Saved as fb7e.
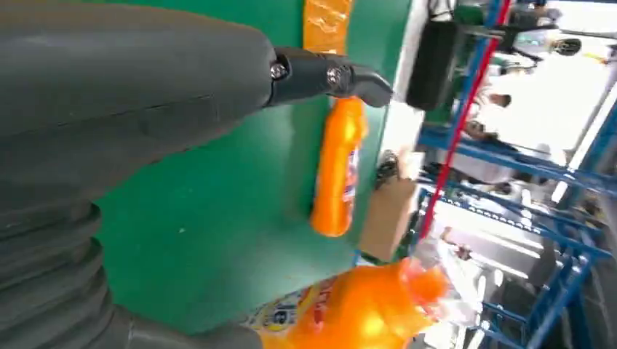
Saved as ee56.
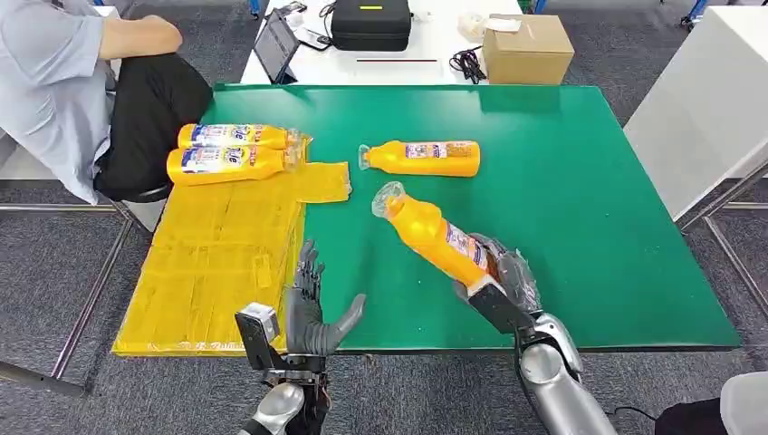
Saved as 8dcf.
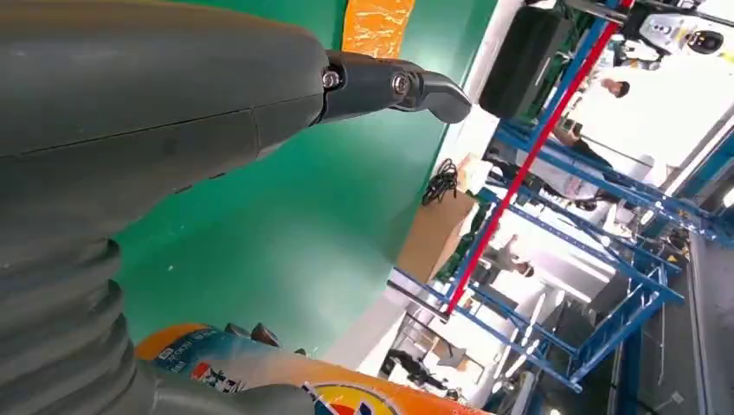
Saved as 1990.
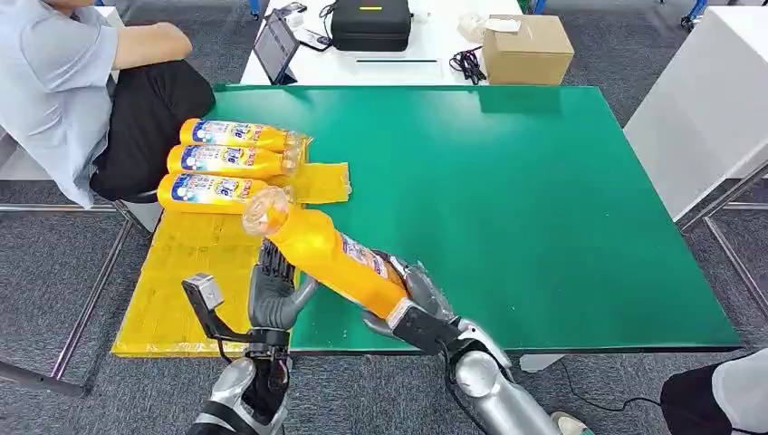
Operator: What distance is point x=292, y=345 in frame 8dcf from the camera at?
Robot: 29.9 inches
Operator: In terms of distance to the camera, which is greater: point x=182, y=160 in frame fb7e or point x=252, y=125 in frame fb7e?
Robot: point x=252, y=125 in frame fb7e
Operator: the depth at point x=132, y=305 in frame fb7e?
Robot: 12.7 inches
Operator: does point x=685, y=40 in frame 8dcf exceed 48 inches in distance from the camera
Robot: yep
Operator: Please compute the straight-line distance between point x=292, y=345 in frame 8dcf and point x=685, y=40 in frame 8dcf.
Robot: 152.4 inches
